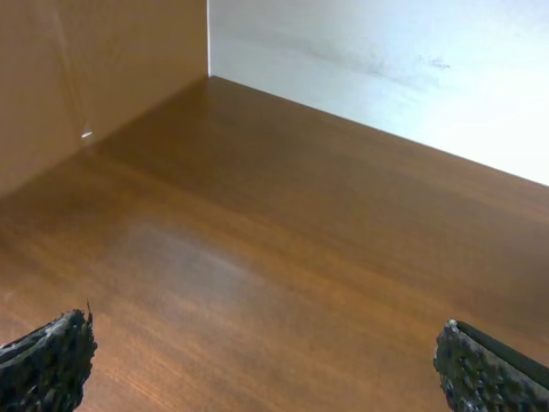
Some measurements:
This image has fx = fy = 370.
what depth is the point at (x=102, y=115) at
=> 666 millimetres
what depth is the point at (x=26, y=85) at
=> 521 millimetres
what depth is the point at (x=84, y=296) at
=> 437 millimetres
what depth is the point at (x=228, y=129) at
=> 757 millimetres
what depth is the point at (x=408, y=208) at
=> 645 millimetres
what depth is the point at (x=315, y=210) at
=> 610 millimetres
